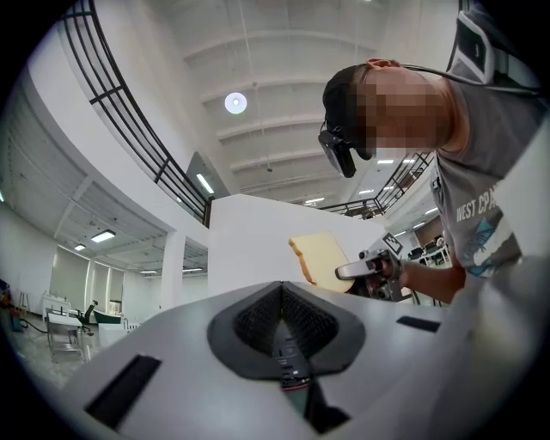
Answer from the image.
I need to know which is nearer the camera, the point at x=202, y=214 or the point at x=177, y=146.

the point at x=177, y=146

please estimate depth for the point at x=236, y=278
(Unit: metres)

2.27 m

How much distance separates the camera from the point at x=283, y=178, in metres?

6.26 m

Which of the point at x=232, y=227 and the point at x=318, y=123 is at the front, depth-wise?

the point at x=232, y=227

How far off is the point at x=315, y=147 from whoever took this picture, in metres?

5.19 m

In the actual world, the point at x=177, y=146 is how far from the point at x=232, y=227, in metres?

2.23 m

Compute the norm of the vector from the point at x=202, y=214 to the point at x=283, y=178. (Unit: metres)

4.36 m

